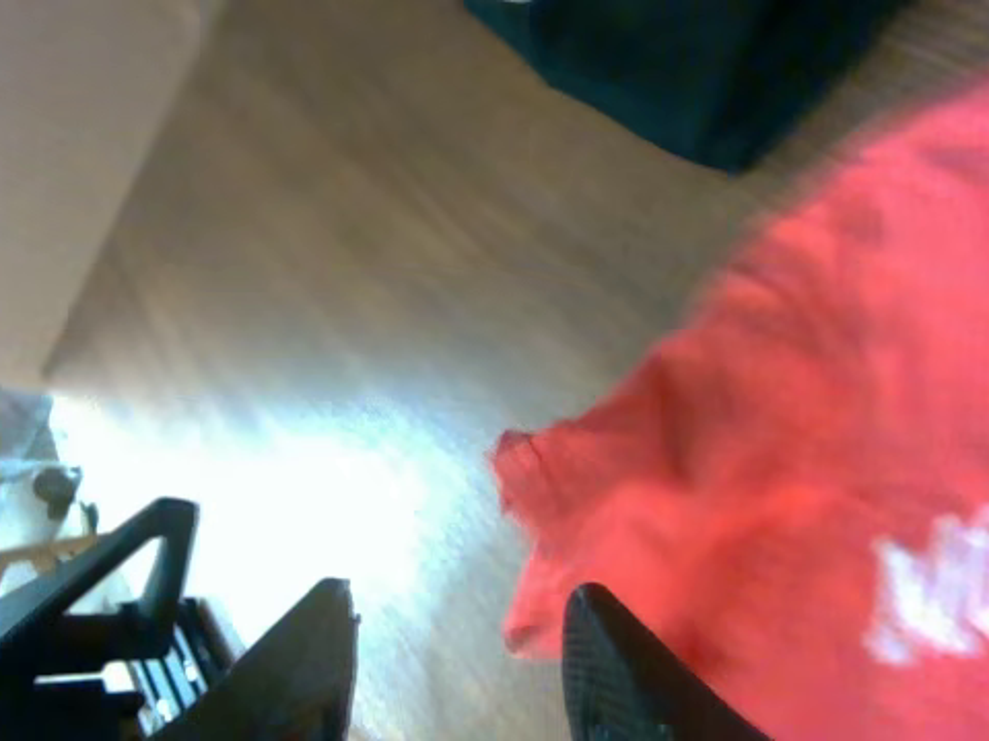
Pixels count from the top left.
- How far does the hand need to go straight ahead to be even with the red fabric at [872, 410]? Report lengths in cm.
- Still 14.9 cm.
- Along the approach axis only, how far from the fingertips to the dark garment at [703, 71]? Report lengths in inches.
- The dark garment at [703, 71]: 9.3 in.
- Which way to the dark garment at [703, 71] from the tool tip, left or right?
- Going by the photo, right.
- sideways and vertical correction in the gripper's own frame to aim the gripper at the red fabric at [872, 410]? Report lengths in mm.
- You'd move 155 mm to the right and 47 mm down.
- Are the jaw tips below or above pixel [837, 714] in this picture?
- The jaw tips appear above pixel [837, 714] in the picture.
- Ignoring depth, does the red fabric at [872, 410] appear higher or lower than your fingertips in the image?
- In the image, the red fabric at [872, 410] appears higher than the fingertips.
